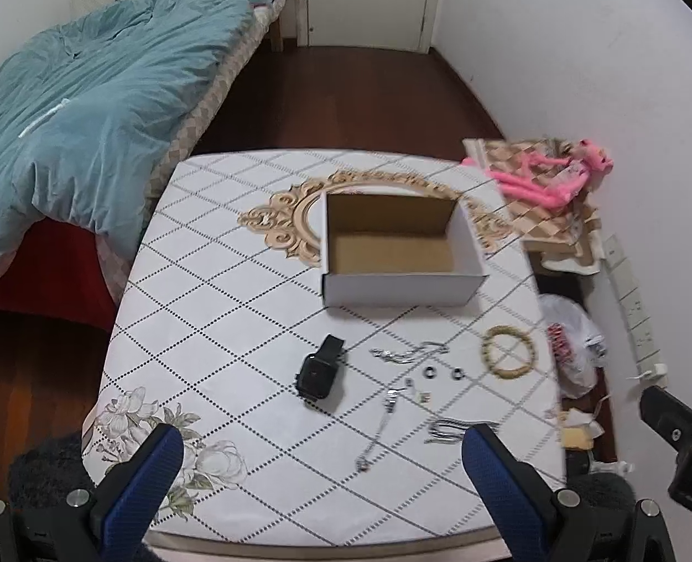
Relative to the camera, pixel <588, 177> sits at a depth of 766 mm.
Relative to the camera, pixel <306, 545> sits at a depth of 257 mm.
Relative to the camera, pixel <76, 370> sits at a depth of 740 mm.
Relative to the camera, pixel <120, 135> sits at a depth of 399 mm.
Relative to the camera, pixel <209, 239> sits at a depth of 447 mm.
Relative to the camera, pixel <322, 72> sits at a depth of 1741 mm.
